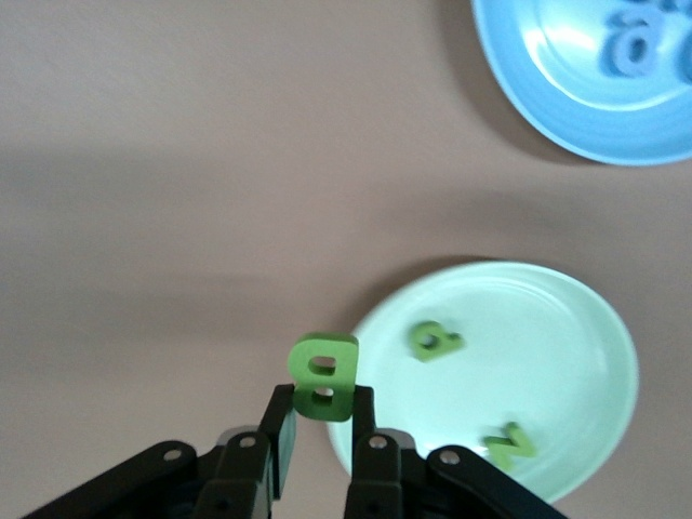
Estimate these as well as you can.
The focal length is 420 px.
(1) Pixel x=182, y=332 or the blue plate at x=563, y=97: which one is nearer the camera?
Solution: Looks like the blue plate at x=563, y=97.
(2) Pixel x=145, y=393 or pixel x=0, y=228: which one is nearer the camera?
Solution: Looks like pixel x=0, y=228.
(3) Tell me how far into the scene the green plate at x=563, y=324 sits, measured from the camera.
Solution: It's about 274 mm away.
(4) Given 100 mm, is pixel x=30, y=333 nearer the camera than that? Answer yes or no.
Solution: no
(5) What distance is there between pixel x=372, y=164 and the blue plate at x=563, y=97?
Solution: My estimate is 112 mm.
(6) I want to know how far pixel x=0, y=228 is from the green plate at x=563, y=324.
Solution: approx 357 mm
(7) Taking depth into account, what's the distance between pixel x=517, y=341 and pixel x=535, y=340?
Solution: About 12 mm.
